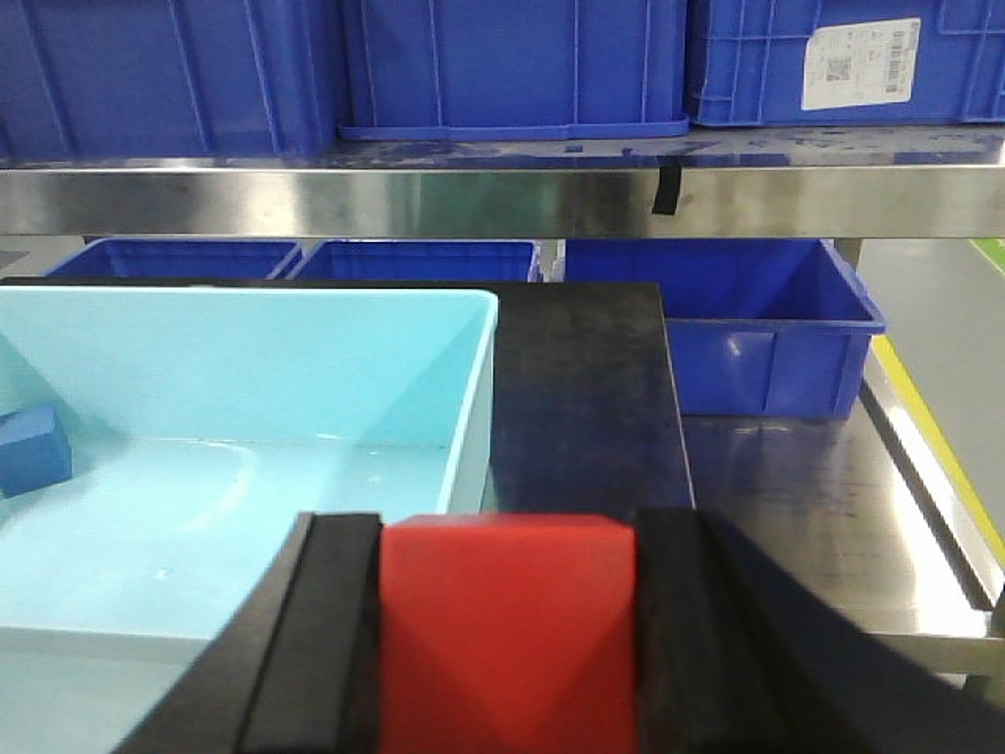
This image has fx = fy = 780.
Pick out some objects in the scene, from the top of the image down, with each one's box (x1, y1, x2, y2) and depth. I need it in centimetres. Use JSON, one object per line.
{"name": "blue plastic bin", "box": [341, 0, 686, 140], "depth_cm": 76.4}
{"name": "blue plastic bin", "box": [688, 0, 1005, 126], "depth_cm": 74.5}
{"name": "blue plastic bin", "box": [0, 0, 349, 160], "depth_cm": 69.6}
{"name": "blue plastic bin", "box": [46, 237, 305, 280], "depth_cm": 150.3}
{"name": "blue plastic bin", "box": [565, 240, 886, 418], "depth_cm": 112.4}
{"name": "blue plastic bin", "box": [291, 240, 539, 281], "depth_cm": 142.9}
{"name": "light blue plastic bin", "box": [0, 286, 496, 639], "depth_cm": 47.9}
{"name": "blue block", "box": [0, 404, 72, 496], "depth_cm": 43.7}

